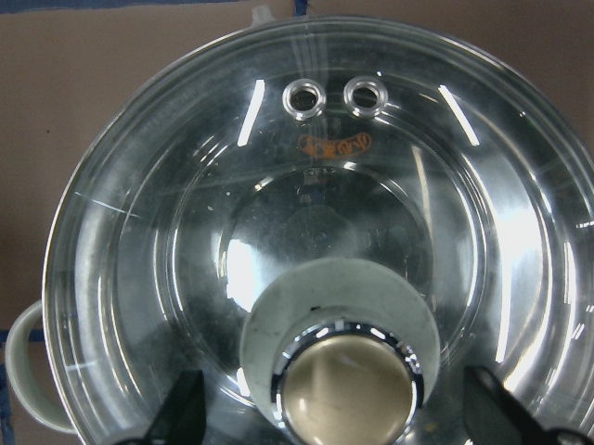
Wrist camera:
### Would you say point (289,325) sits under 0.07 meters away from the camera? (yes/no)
No

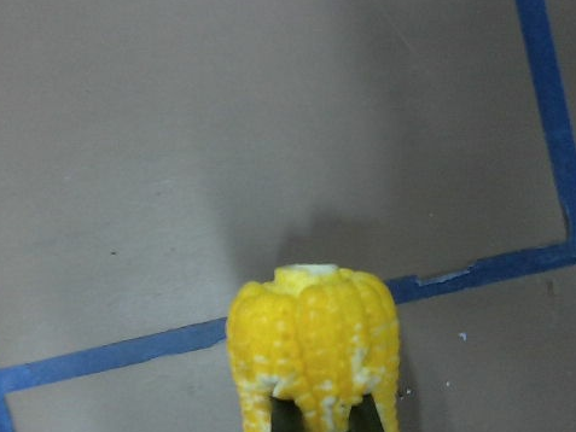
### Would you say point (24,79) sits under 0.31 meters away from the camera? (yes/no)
Yes

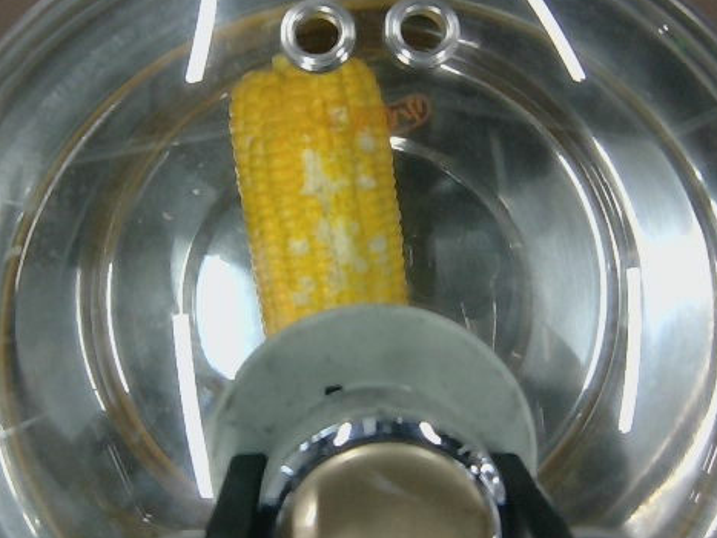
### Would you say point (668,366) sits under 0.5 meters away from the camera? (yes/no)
Yes

